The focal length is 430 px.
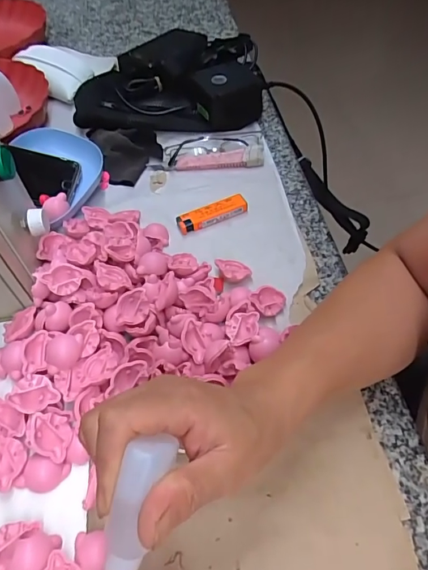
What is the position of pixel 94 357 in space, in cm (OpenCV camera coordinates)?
(-10.1, 6.1, 36.2)

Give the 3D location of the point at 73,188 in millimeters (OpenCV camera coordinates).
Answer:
(-168, -116, 505)

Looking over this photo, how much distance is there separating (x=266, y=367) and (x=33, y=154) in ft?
1.305

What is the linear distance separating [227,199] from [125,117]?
20.4 centimetres

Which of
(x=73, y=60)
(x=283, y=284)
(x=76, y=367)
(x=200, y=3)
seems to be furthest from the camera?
(x=200, y=3)

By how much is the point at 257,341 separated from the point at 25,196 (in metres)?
0.266

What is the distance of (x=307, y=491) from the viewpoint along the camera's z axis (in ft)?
1.058

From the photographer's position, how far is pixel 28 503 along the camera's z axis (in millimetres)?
316

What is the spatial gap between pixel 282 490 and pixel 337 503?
40 millimetres

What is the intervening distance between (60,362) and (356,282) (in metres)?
0.255

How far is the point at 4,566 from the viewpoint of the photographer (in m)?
0.283

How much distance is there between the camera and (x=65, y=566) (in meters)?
0.284

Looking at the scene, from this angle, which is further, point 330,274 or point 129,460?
point 330,274

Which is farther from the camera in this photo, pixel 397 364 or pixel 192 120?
pixel 192 120

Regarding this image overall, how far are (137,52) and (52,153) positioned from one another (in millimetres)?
263

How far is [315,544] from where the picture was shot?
12.02 inches

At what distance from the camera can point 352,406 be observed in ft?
1.174

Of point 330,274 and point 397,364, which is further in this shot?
point 330,274

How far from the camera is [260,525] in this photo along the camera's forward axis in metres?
0.313

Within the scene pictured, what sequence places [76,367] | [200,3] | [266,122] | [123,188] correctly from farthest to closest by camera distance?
[200,3], [266,122], [123,188], [76,367]

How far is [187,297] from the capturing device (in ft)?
1.295

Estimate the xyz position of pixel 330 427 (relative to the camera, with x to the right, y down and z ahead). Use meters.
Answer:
(0.093, 0.113, 0.347)

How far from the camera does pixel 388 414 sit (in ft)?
1.157
